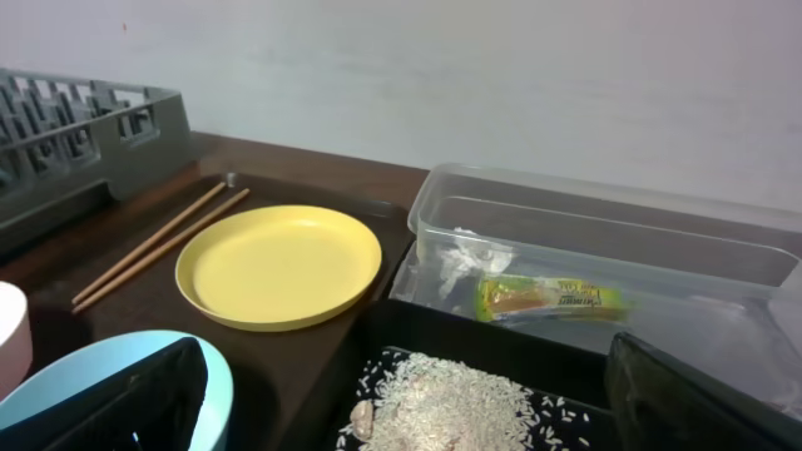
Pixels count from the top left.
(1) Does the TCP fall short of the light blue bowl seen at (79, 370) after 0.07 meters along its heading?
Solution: yes
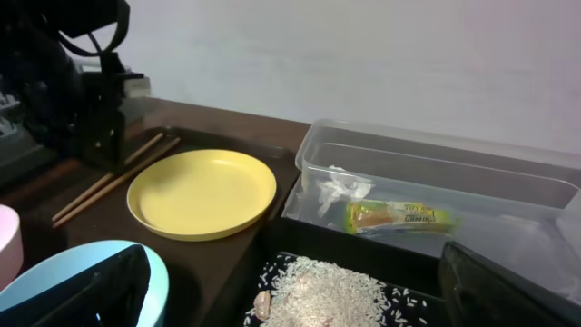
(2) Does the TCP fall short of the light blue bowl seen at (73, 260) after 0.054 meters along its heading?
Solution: yes
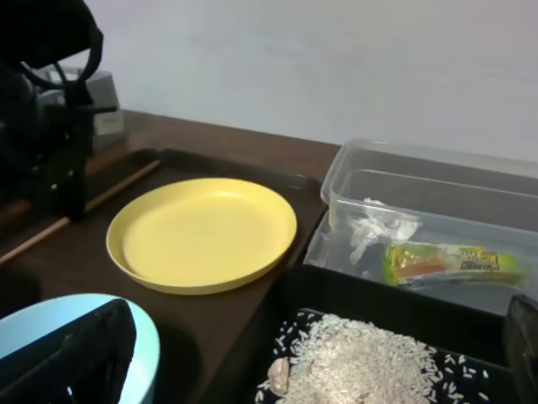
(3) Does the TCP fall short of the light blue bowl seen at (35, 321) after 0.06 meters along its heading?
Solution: yes
